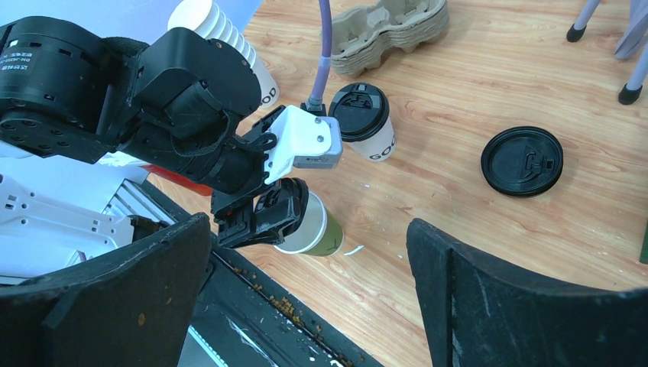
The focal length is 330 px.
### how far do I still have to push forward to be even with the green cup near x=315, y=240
129 millimeters

